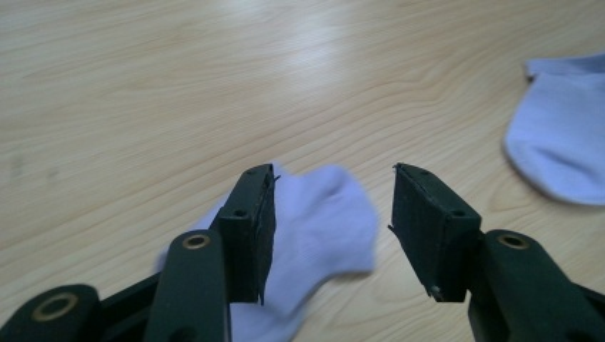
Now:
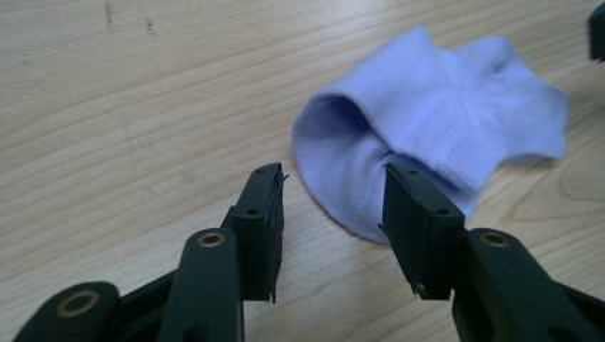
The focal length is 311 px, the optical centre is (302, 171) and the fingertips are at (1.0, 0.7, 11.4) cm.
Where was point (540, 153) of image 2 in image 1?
[351, 270]
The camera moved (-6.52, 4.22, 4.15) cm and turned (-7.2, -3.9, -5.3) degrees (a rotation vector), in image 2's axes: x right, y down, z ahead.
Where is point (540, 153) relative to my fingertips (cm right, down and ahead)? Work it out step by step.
Match in image 1: (351, 270)
Lens distortion: small
Corrected for the turn = (351, 270) rotated by (7.2, 3.9, 5.3) degrees = (364, 234)
Shift in x = 364 − 540 = -176 px
Pixels from centre = 364 − 302 = 62 px
Depth = (focal length × move right − pixels from centre × move ahead) / shift = (311 × (-6.52) − 62 × 4.15) / (-176) = (-2027.72 − 257.3) / (-176) = -2285.02 / (-176) = 13.0 cm
Right of the camera = (x − centre x) × depth / focal length = (540 − 302) × 13.0 / 311 = 9.9 cm
Down from the camera = (y − centre y) × depth / focal length = (153 − 171) × 13.0 / 311 = -0.8 cm
From the fingertips = (right, down, depth) − fingertips = (9.9, -0.8, 13.0) − (1.0, 0.7, 11.4) = (8.9, -1.5, 1.6) cm
Between the fingers? no
